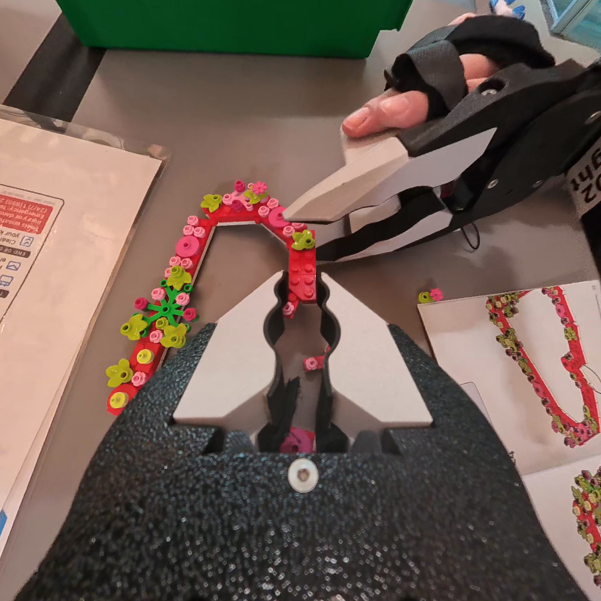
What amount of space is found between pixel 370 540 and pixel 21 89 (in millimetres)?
338

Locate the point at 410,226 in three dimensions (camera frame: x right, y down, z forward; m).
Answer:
(0.071, -0.048, 0.162)

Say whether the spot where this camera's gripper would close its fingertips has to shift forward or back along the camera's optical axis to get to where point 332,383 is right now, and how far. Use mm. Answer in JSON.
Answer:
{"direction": "back", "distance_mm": 80}

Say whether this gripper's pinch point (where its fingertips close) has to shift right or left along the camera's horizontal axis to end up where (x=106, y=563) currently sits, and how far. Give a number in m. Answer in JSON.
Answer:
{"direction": "left", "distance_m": 0.030}

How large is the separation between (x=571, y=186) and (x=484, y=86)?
0.092 meters

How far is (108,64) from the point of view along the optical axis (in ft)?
0.699

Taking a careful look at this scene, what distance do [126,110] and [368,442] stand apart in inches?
11.11

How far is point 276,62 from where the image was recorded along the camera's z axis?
0.805 feet

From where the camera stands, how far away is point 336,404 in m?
0.071

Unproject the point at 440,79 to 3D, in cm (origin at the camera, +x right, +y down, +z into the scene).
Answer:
(6.2, -9.8, 11.2)

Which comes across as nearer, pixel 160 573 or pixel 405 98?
pixel 160 573

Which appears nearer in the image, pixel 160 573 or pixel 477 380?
pixel 160 573

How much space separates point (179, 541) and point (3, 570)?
166 mm

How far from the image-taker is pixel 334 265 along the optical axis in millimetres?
192

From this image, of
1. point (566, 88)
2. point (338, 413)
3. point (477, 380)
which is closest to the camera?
point (338, 413)

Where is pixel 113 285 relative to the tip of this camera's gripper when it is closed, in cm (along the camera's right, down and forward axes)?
(-12.1, 0.5, 1.1)

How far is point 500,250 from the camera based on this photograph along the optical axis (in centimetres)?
22.2

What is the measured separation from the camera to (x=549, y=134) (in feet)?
0.388

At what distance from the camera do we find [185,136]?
205mm

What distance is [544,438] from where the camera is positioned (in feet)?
0.576

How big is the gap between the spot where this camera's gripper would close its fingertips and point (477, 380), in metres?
0.149

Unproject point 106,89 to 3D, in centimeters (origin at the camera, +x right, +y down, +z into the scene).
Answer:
(-15.8, -17.1, 20.5)

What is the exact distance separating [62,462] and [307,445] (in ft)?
0.427

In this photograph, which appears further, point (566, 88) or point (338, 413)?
point (566, 88)

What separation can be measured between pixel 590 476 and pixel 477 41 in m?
0.274

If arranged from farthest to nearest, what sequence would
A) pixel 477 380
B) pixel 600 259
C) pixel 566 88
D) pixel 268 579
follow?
pixel 477 380, pixel 600 259, pixel 566 88, pixel 268 579

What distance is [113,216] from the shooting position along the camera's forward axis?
17.3cm
